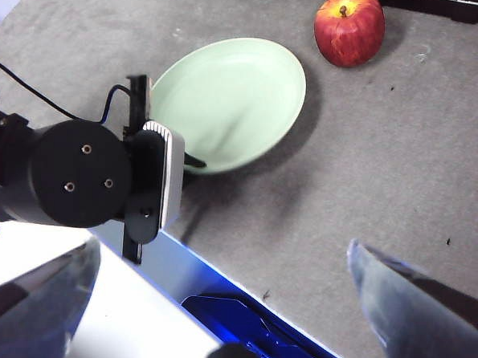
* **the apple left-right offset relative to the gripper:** 12.0 cm to the right.
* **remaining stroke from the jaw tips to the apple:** 26.8 cm.
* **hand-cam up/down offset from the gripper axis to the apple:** 8.3 cm up.
